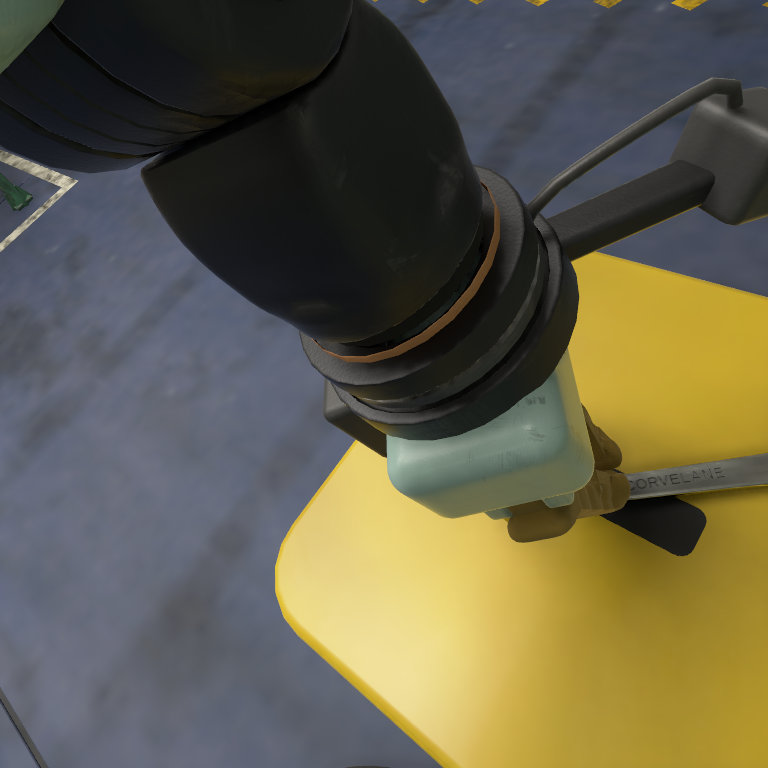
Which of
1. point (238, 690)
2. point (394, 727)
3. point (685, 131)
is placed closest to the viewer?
point (685, 131)

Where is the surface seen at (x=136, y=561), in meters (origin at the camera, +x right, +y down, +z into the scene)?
(-0.484, 0.347, 1.102)

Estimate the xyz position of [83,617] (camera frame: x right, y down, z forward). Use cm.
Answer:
(-57.2, 44.4, 107.2)

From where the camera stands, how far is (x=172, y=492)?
1164mm

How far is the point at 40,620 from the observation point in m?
1.098

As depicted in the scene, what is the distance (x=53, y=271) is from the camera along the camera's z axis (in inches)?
69.19

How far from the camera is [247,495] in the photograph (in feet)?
3.622

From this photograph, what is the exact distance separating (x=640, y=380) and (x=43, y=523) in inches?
51.87

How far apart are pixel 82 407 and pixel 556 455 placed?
1481 mm

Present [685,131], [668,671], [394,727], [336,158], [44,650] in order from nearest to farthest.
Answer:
1. [336,158]
2. [685,131]
3. [668,671]
4. [394,727]
5. [44,650]

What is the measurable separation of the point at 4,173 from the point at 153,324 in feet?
4.574

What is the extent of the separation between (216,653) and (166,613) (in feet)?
0.446

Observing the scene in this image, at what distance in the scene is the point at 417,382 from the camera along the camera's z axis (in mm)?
121

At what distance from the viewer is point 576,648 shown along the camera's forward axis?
0.233 metres

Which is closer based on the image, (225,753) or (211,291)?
(225,753)

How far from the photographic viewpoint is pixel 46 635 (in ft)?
3.530

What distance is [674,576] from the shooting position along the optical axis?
0.775 feet

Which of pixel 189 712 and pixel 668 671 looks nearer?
pixel 668 671

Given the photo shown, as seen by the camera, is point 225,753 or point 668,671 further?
point 225,753

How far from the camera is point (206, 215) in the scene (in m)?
0.102

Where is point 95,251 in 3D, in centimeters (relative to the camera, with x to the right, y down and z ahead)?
(-89.3, -41.0, 174.4)

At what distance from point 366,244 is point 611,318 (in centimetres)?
25.1

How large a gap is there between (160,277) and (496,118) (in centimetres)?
100.7
